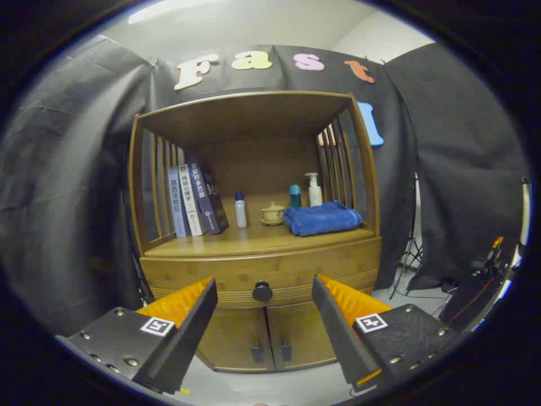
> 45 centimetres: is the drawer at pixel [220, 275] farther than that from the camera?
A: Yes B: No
B
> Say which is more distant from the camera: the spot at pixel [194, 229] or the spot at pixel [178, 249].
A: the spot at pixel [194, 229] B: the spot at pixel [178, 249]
A
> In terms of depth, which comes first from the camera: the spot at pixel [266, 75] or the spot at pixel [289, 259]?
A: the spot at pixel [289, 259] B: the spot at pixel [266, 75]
A
